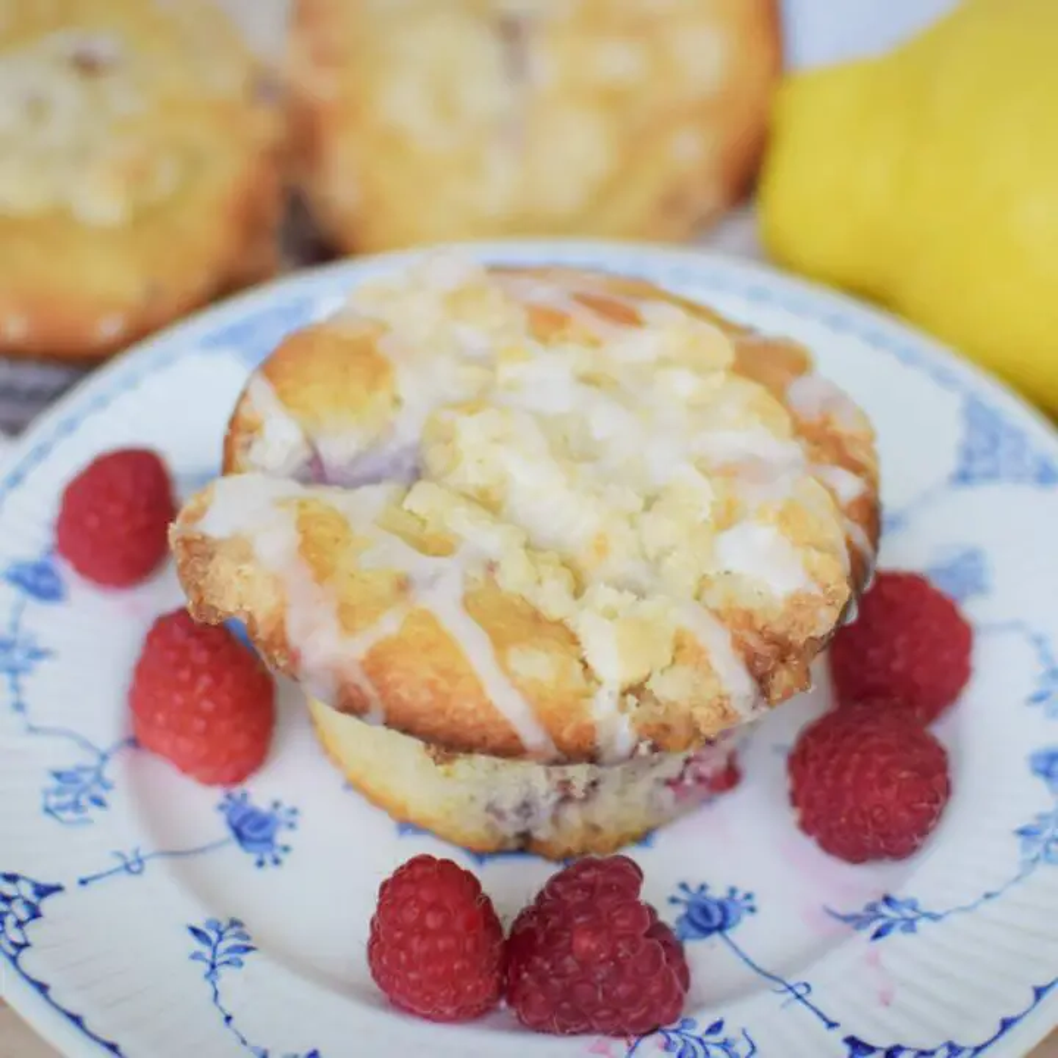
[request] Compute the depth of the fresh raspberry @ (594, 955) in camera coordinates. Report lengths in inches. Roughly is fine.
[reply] 9
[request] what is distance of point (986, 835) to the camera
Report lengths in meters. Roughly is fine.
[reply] 0.25
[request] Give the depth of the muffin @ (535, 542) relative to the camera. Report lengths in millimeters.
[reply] 248
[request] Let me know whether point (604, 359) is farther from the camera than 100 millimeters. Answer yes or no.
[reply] Yes.
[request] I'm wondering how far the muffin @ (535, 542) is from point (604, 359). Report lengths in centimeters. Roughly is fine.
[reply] 3
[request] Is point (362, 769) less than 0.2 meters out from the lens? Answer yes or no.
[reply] No.
